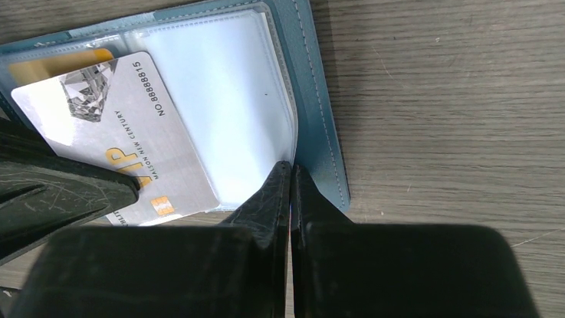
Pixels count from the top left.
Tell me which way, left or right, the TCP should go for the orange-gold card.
left

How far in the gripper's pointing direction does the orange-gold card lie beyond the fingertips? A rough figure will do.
1 inch

